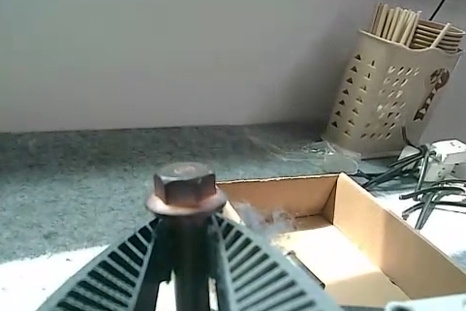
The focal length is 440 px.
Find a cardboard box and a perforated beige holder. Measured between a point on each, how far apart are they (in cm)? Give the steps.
Cardboard box: pixel (370, 259), depth: about 38.9 cm
Perforated beige holder: pixel (394, 82), depth: about 53.7 cm
Offset in the image plane: about 20.2 cm
Depth offset = 53.7 - 38.9 = 14.8 cm
Straight-line distance = sqrt(offset in the image plane^2 + depth offset^2) = sqrt(20.2^2 + 14.8^2) = 25.0 cm
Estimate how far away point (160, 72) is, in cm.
50.9
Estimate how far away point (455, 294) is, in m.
0.32
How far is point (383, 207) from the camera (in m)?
0.38
